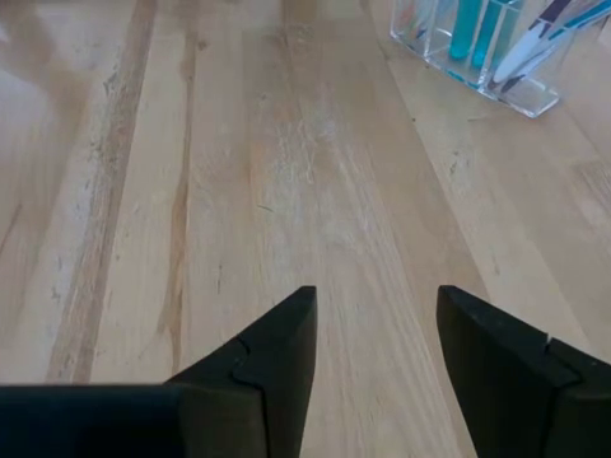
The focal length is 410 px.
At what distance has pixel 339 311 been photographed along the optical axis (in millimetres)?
247

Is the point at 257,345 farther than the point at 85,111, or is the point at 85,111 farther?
the point at 85,111

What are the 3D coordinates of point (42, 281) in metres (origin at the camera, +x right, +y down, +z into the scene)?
(-0.163, 0.033, 0.268)

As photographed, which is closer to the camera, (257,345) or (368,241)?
(257,345)

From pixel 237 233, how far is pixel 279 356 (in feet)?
0.73

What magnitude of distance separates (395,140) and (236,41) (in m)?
0.21

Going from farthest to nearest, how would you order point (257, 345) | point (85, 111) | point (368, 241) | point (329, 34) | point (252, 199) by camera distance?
point (329, 34)
point (85, 111)
point (252, 199)
point (368, 241)
point (257, 345)

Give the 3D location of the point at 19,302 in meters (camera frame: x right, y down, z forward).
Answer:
(-0.171, 0.044, 0.260)

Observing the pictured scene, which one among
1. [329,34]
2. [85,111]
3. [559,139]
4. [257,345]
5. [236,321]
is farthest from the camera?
[329,34]

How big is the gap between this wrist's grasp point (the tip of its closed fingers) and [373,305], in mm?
144

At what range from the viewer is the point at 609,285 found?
0.25 m

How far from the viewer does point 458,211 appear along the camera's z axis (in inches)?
11.35

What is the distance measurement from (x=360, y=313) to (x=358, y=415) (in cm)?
5.8

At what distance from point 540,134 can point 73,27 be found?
0.48 meters

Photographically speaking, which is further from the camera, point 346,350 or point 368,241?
point 368,241

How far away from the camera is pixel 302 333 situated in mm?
82

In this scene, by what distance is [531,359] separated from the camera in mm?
64

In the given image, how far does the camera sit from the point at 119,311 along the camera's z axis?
253 mm

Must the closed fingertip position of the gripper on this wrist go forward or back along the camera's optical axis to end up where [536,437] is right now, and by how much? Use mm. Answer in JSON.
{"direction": "back", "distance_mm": 48}

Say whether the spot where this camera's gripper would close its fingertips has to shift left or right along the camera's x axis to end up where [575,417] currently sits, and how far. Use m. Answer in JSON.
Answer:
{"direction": "right", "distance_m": 0.017}

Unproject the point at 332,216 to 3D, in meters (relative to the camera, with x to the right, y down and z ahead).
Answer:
(0.020, -0.008, 0.291)

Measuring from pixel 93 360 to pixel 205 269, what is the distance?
0.08 metres

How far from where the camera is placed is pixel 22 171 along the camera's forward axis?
32.8 centimetres

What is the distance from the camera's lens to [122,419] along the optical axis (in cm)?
3.7

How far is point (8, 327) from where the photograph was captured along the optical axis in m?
0.25

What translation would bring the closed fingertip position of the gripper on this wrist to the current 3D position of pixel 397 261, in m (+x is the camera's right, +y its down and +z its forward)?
(0.041, 0.002, 0.158)

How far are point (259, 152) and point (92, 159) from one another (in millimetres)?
129
